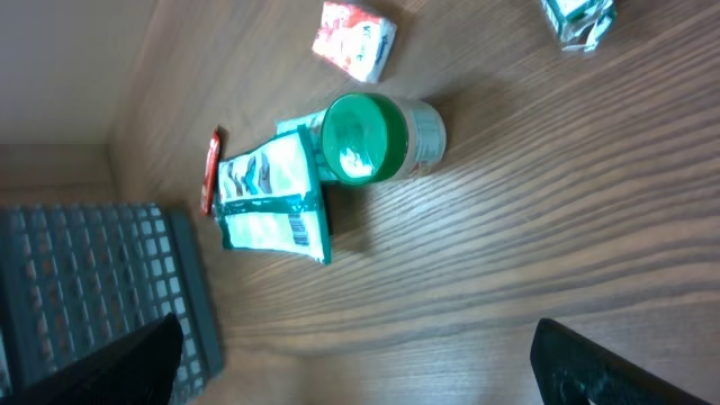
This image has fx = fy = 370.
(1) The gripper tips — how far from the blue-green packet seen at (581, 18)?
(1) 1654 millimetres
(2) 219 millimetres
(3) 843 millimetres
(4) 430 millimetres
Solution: 2
